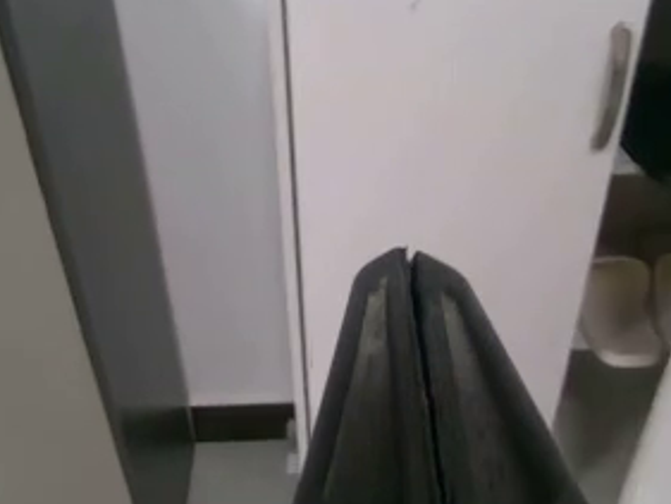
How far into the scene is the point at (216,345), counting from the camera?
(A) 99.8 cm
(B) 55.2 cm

A

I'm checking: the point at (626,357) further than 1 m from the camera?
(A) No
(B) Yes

A

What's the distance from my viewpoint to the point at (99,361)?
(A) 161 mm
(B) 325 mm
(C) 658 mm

C

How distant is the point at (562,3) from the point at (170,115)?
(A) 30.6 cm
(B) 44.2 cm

B

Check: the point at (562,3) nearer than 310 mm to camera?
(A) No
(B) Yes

A

